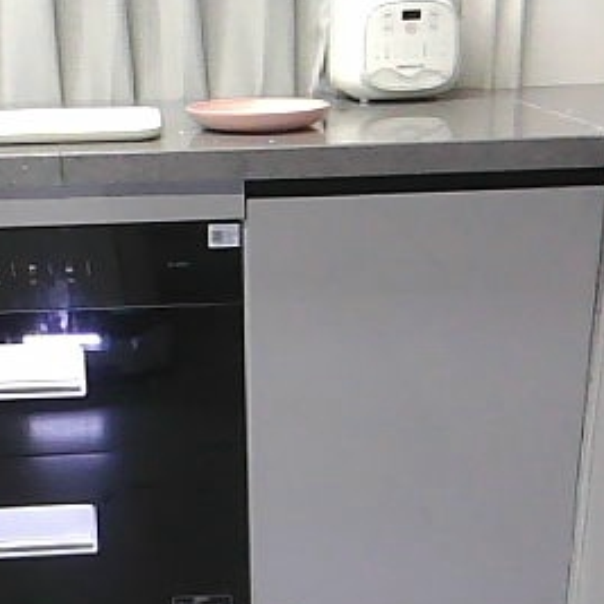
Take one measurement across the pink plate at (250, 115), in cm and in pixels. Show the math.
True size ≈ 17.8 cm
Edges: (191, 115), (324, 115)
Apparent size = 324 - 191 = 133 px
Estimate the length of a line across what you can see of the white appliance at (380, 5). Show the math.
True size ≈ 19.7 cm
Edges: (331, 5), (458, 5)
Apparent size = 458 - 331 = 127 px
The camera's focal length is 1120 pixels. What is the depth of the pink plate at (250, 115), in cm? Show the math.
Depth = focal length · true size / apparent size = 1120 · 17.8 / 133 = 149.9 cm
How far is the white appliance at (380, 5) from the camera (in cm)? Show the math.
Depth = focal length · true size / apparent size = 1120 · 19.7 / 127 = 173.7 cm
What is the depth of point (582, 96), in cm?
176.9
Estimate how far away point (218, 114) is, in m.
1.480
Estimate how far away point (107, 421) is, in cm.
151.2
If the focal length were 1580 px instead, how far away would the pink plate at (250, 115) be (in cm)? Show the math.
Depth = focal length · true size / apparent size = 1580 · 17.8 / 133 = 211.5 cm
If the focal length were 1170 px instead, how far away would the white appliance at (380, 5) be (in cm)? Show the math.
Depth = focal length · true size / apparent size = 1170 · 19.7 / 127 = 181.5 cm
